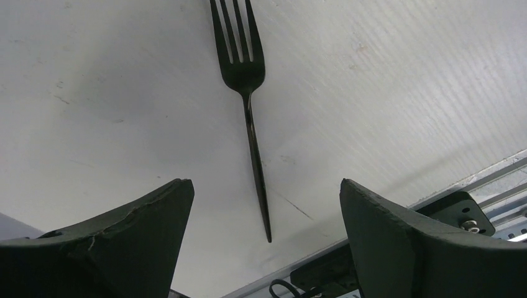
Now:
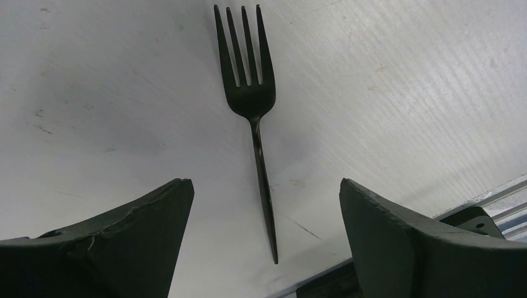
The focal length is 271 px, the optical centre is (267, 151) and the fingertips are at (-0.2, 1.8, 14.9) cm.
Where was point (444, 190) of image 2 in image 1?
[429, 173]
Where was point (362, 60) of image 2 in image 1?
[342, 40]
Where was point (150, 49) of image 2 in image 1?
[156, 27]
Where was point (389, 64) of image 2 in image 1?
[368, 45]
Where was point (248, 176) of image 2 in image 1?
[241, 150]
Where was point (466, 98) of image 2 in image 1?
[442, 79]
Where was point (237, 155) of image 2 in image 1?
[231, 129]
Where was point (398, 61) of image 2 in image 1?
[376, 41]
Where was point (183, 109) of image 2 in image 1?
[183, 83]
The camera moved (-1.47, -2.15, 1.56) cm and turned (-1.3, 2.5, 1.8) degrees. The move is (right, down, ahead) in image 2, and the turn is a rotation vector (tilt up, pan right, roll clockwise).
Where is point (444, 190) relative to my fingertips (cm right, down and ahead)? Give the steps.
Match in image 1: (429, 173)
Lens distortion: small
With the camera's turn undone = (429, 173) rotated by (1.3, -2.5, -1.8) degrees = (414, 162)
Shift in x = 414 - 444 = -30 px
Pixels from centre = 414 - 267 = 147 px
Depth = (focal length · move right - pixels from centre · move ahead) / shift = (271 · (-1.47) - 147 · 1.56) / (-30) = (-398.37 - 229.32) / (-30) = -627.69 / (-30) = 20.9 cm
Right of the camera = (x - centre x) · depth / focal length = (444 - 267) · 20.9 / 271 = 13.7 cm
Down from the camera = (y - centre y) · depth / focal length = (190 - 151) · 20.9 / 271 = 3.0 cm
Offset = (right, down, depth) - fingertips = (13.7, 3.0, 20.9) - (-0.2, 1.8, 14.9) = (13.9, 1.2, 6.0) cm
If I closed now, would that point be between the fingertips? no
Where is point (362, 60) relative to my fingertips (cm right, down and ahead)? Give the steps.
Match in image 1: (342, 40)
Lens distortion: small
With the camera's turn undone = (342, 40) rotated by (1.3, -2.5, -1.8) degrees = (326, 32)
Shift in x = 326 - 362 = -36 px
Pixels from centre = 326 - 267 = 59 px
Depth = (focal length · move right - pixels from centre · move ahead) / shift = (271 · (-1.47) - 59 · 1.56) / (-36) = (-398.37 - 92.04) / (-36) = -490.41 / (-36) = 13.6 cm
Right of the camera = (x - centre x) · depth / focal length = (362 - 267) · 13.6 / 271 = 4.8 cm
Down from the camera = (y - centre y) · depth / focal length = (60 - 151) · 13.6 / 271 = -4.6 cm
Offset = (right, down, depth) - fingertips = (4.8, -4.6, 13.6) - (-0.2, 1.8, 14.9) = (5.0, -6.4, -1.3) cm
If I closed now, would that point be between the fingertips? no
